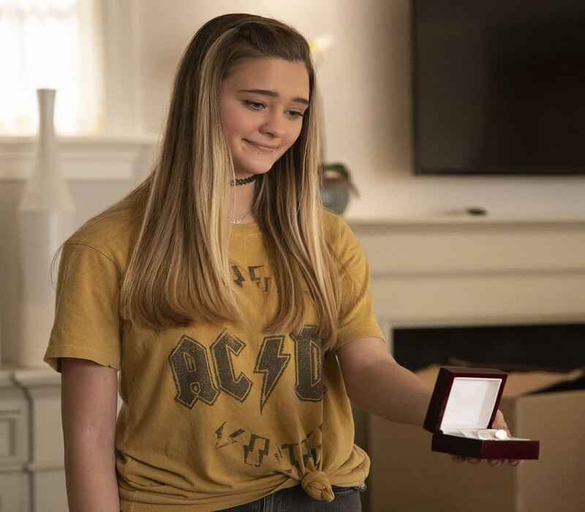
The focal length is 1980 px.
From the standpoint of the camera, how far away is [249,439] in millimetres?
2564

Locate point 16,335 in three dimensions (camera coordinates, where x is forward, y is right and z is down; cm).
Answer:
(534, -74, 21)

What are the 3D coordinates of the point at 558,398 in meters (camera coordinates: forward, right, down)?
(5.08, 0.68, 0.37)

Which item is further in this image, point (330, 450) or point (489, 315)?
point (489, 315)

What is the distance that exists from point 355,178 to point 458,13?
0.61 metres

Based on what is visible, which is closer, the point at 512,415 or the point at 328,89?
the point at 512,415

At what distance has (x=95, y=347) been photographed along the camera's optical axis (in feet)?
8.27

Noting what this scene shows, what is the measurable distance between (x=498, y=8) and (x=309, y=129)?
141 inches

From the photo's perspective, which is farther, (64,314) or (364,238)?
(364,238)

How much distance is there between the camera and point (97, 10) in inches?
222

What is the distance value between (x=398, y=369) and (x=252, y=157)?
349 millimetres

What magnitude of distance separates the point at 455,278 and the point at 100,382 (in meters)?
3.80

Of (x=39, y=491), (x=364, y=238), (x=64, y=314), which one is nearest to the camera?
(x=64, y=314)

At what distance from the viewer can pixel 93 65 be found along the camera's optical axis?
5641mm

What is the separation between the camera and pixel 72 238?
102 inches

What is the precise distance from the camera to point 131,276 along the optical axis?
2535 mm

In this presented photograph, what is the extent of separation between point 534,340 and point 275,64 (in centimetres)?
419

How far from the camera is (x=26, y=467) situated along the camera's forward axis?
15.8 ft

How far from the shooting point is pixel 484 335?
6.61m

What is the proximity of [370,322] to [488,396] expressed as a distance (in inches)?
16.3

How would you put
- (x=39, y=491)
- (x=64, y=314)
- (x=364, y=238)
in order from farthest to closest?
(x=364, y=238)
(x=39, y=491)
(x=64, y=314)

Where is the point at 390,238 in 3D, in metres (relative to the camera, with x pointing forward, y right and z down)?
(6.10, 0.30, -0.05)

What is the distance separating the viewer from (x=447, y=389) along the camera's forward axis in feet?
7.58
